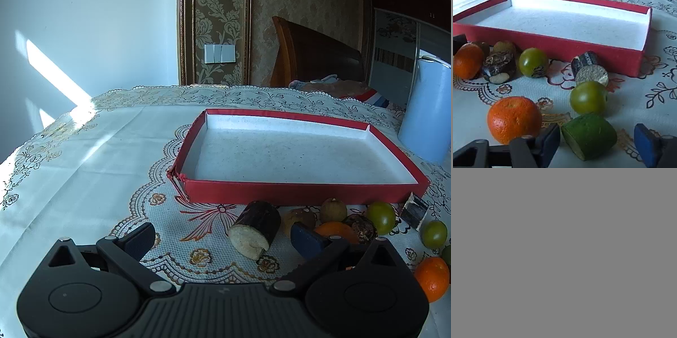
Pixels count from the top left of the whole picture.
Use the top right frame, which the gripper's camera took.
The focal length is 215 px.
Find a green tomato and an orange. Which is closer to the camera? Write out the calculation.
Green tomato: at (589, 98), depth ≈ 17.7 cm
Orange: at (514, 118), depth ≈ 14.6 cm
Comparison: 14.6 < 17.7
Answer: orange
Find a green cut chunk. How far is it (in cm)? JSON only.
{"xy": [589, 136], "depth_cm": 14.0}
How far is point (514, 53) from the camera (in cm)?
25.7
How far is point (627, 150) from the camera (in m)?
0.162
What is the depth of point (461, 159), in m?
0.068
